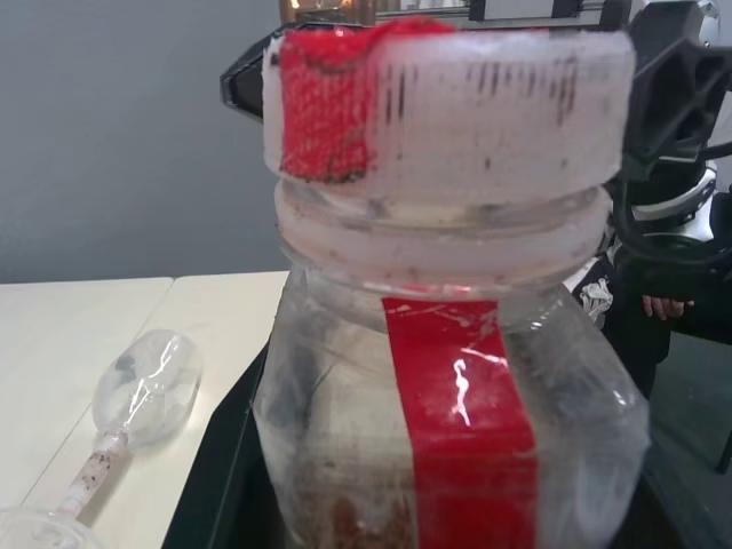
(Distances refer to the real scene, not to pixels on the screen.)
est. distance the point at <174, 312> to the point at <81, 491> ... 10.8 inches
the point at <101, 452> camera distance ... 11.3 inches
camera depth of the point at <137, 426> ... 12.2 inches
the point at <81, 491> camera distance ... 10.3 inches
the point at <152, 445> depth estimate ... 13.4 inches
d(the point at <20, 420>, the point at <152, 445>) ... 5.9 inches
